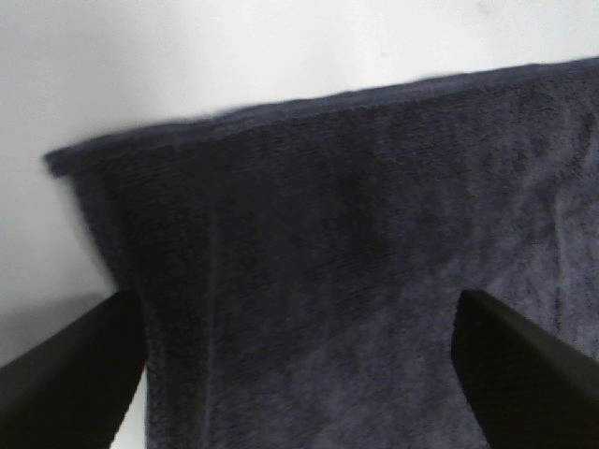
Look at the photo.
Of point (x=563, y=239) and point (x=438, y=269), nearest the camera position is point (x=438, y=269).
Of point (x=372, y=290) and point (x=572, y=410), nearest the camera position is point (x=572, y=410).
Of point (x=449, y=254) and point (x=86, y=275), nearest the camera position is point (x=86, y=275).
